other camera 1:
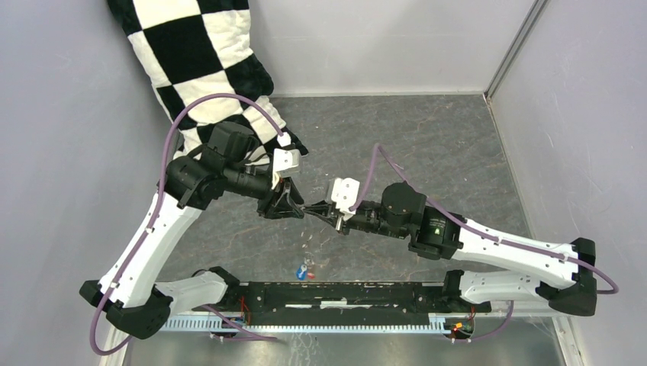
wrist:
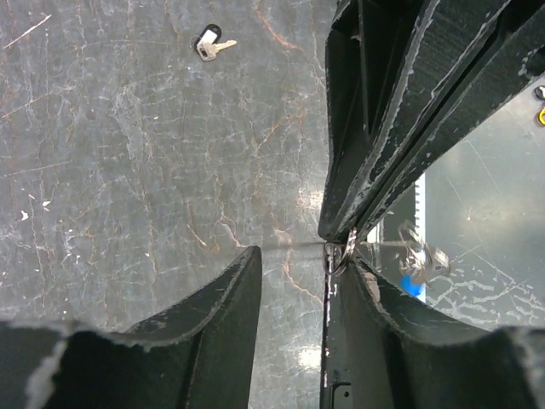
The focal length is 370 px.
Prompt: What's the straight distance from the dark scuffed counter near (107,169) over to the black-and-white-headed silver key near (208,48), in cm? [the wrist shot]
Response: Approx. 20 cm.

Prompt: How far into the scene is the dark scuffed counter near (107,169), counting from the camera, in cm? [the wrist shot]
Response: Approx. 45 cm.

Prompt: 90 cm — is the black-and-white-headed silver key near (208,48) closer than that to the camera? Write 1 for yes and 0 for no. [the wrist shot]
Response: 1

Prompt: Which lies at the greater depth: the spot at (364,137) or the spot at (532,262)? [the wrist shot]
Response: The spot at (532,262).

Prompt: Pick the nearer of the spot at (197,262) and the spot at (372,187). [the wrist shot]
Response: The spot at (372,187).

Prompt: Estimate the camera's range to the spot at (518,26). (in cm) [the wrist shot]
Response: Approx. 8 cm.

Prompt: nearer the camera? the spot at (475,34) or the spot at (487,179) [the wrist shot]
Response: The spot at (475,34).

